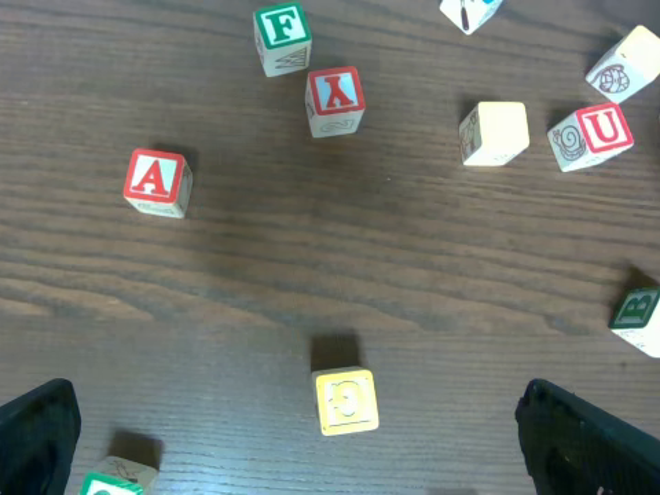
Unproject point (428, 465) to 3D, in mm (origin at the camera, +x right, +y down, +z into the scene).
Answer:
(56, 125, 261)

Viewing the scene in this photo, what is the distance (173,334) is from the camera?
10.08 inches

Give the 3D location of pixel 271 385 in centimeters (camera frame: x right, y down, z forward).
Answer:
(-3.4, 8.0, 25.8)

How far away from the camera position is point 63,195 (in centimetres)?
26.3

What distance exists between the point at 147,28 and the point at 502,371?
1.049ft

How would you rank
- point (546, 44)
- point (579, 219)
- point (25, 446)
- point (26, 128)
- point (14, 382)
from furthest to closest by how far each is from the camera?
1. point (546, 44)
2. point (579, 219)
3. point (26, 128)
4. point (14, 382)
5. point (25, 446)

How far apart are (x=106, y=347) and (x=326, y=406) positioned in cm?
13.2

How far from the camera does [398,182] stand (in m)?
0.29

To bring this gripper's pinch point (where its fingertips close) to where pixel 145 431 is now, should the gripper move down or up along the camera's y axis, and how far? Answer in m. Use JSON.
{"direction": "down", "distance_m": 0.070}

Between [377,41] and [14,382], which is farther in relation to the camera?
[377,41]

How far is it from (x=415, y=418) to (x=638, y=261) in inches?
7.05

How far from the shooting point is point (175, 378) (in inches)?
9.89

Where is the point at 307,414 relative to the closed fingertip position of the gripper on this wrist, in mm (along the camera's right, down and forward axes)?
(-5, 63, 163)

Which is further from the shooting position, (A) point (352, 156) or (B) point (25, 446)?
(A) point (352, 156)

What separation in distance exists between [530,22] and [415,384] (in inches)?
10.54

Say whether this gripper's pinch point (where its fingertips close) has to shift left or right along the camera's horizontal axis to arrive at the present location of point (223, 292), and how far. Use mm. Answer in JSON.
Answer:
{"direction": "left", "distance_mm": 56}

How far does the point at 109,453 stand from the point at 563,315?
28.2cm

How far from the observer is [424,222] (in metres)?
0.29

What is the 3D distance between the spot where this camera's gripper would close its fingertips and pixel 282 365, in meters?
0.17

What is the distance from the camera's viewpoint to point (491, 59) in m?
0.32

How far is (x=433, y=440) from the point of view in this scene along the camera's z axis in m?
0.26

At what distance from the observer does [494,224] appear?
0.970 ft

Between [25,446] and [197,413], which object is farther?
[197,413]

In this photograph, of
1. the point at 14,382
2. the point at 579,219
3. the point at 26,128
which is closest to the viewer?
the point at 14,382

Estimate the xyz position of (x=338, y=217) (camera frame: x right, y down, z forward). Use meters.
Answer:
(0.005, -0.019, 0.283)

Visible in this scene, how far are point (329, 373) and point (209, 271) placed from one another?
9.4cm

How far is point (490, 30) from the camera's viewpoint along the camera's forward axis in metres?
0.33
